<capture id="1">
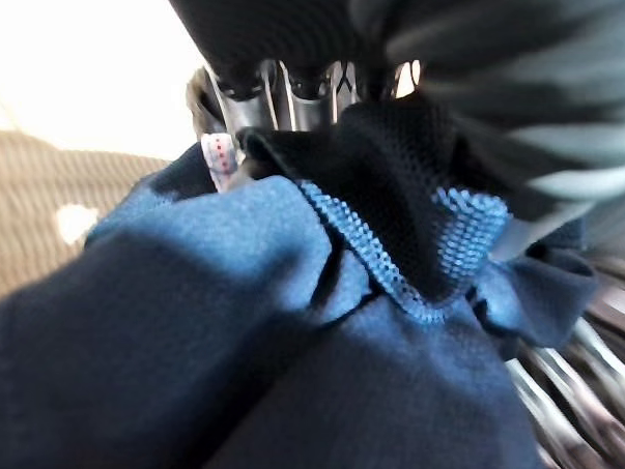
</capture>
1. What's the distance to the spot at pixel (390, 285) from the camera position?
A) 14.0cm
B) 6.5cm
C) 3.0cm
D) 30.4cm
B
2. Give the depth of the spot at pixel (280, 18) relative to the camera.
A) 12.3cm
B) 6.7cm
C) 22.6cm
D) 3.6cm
B
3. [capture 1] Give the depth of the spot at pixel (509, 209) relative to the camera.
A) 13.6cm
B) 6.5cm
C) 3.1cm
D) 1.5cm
B
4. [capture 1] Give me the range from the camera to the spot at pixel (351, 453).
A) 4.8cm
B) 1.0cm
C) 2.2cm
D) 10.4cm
A
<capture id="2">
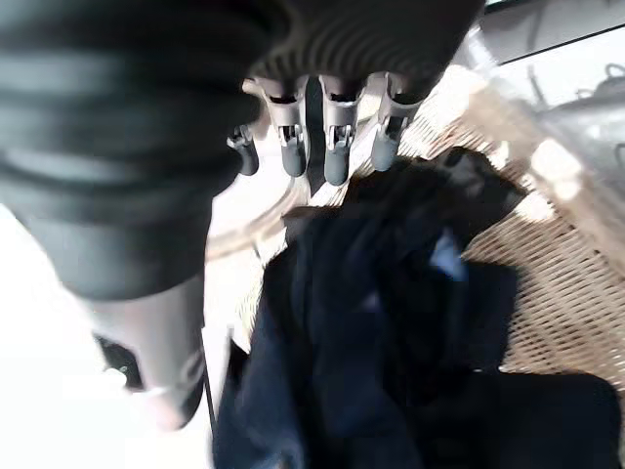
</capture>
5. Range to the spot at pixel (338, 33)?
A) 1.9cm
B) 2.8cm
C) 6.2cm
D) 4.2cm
C
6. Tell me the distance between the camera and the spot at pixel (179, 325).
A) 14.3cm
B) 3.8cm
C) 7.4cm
C
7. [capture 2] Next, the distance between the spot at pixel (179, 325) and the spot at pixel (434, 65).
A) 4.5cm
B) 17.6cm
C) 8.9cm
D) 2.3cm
C
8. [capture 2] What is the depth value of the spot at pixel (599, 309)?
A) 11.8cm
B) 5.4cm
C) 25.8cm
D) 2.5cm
C
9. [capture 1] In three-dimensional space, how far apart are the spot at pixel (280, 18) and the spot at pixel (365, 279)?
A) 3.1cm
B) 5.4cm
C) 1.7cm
B
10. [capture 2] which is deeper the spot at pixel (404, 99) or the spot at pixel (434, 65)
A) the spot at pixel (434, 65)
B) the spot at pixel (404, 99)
B
